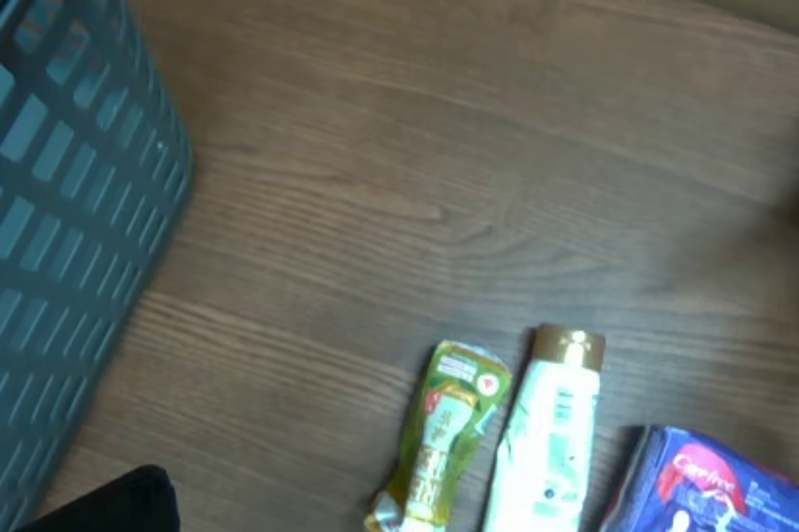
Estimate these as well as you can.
**Question:** The grey basket at pixel (33, 153): lateral and vertical shift needed to align the TCP, in centimetres? Reply in plain English.
**Answer:** The gripper is lined up with the grey basket at pixel (33, 153) once it moves 18.8 cm left and 0.7 cm up.

**Question:** What is the depth gap between the gripper fingertips and the grey basket at pixel (33, 153), along the approach direction only, in centimetres? Reply in plain English.
**Answer:** In the gripper's forward direction, the gap from the tips to the grey basket at pixel (33, 153) measures 18.0 cm.

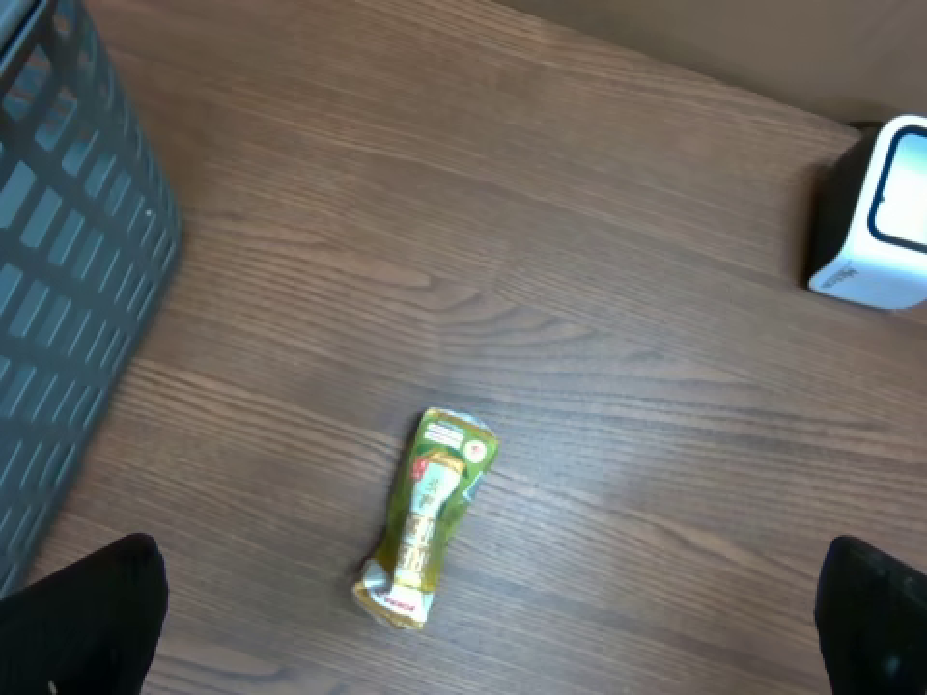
**Question:** The grey slatted basket at pixel (22, 224): lateral and vertical shift needed to align the TCP, in centimetres? Reply in plain English.
**Answer:** The gripper is lined up with the grey slatted basket at pixel (22, 224) once it moves 18.7 cm left and 0.6 cm up.

**Question:** What is the depth gap between the gripper fingertips and the green packet at pixel (450, 454), along the approach direction only, in centimetres? Reply in plain English.
**Answer:** In the gripper's forward direction, the gap from the tips to the green packet at pixel (450, 454) measures 25.7 cm.

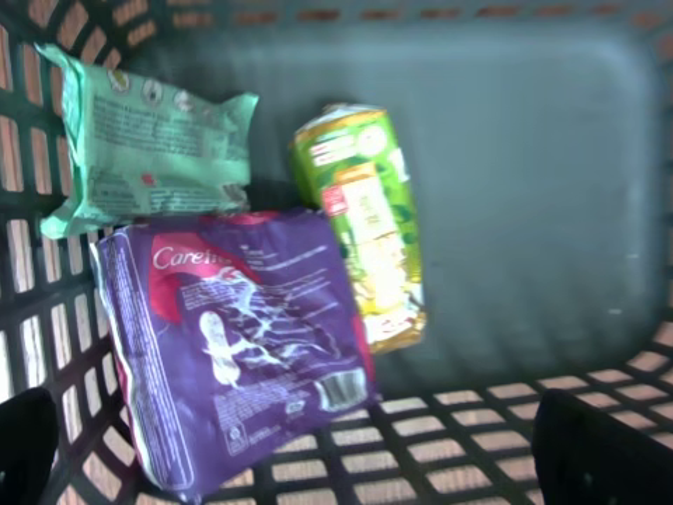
**Question:** The basket at pixel (568, 126): lateral and vertical shift needed to align the TCP, in centimetres? Reply in plain English.
**Answer:** The gripper is lined up with the basket at pixel (568, 126) once it moves 19.1 cm right and 1.5 cm up.

**Question:** What is the depth gap between the gripper fingertips and the basket at pixel (568, 126), along the approach direction only, in centimetres? Reply in plain English.
**Answer:** In the gripper's forward direction, the gap from the tips to the basket at pixel (568, 126) measures 24.3 cm.

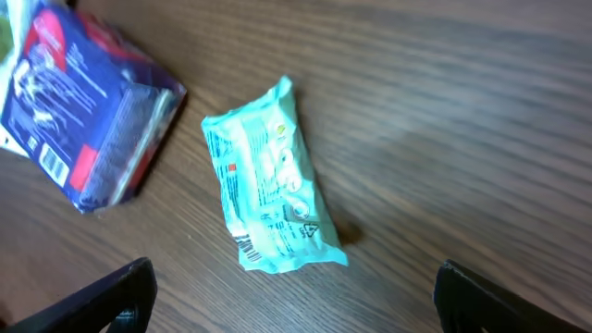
**Question:** What is the depth gap between the gripper fingertips and the green packet at pixel (280, 227), along the approach direction only, in centimetres? Reply in plain English.
**Answer:** In the gripper's forward direction, the gap from the tips to the green packet at pixel (280, 227) measures 8.4 cm.

